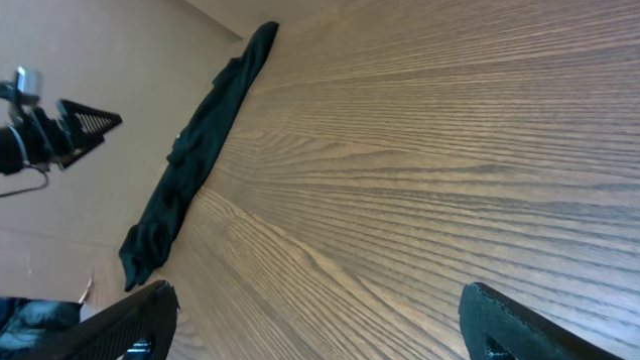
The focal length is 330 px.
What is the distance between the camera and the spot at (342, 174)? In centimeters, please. Roughly 35.3 centimeters
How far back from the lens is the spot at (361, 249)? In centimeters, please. Roughly 29.1 centimeters
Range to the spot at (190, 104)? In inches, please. Roughly 35.1 inches
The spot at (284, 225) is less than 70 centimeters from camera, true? Yes
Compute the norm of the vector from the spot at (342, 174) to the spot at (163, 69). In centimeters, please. Roughly 70.1 centimeters
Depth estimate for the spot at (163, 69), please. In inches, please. Roughly 32.8 inches
